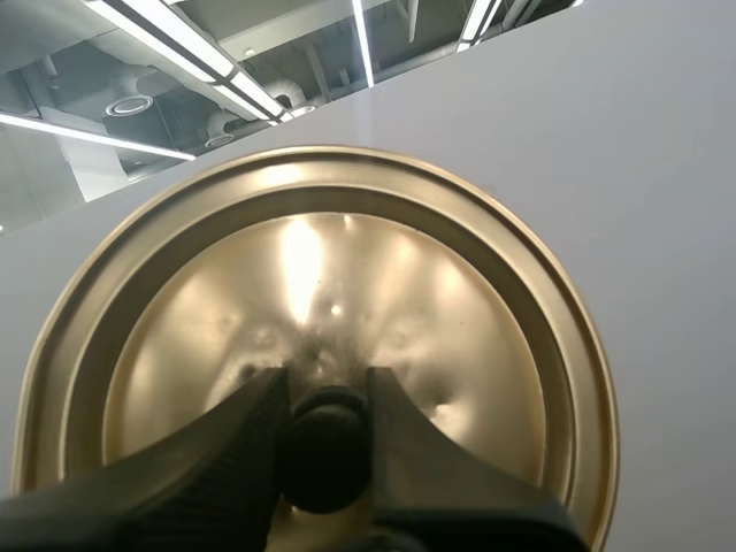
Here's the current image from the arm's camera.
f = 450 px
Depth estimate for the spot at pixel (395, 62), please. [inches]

83.4 inches or so.

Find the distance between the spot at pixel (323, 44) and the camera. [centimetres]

Depth: 195.2 centimetres.

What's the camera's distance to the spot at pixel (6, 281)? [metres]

0.349 metres from the camera.

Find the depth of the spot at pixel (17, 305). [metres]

About 0.343 metres.

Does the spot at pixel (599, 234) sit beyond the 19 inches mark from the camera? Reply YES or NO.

NO

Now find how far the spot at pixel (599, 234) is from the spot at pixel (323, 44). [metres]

About 1.920 metres apart.

